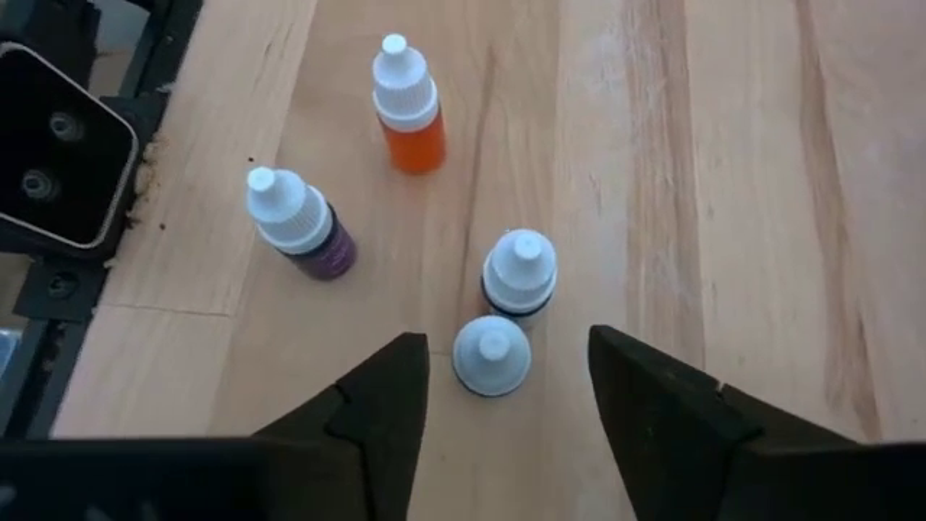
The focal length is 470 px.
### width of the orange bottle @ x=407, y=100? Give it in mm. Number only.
17

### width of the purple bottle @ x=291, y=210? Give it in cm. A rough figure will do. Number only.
2

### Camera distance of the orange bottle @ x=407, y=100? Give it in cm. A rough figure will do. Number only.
12

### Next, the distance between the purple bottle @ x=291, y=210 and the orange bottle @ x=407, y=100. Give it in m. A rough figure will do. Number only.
0.04

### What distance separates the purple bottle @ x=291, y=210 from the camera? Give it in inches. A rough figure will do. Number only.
4

